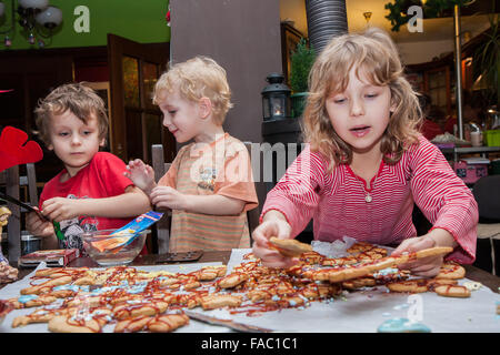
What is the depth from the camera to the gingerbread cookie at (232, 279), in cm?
74.4
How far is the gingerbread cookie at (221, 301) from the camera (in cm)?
65.9
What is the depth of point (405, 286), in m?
0.692
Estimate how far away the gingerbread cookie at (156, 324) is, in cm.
57.4
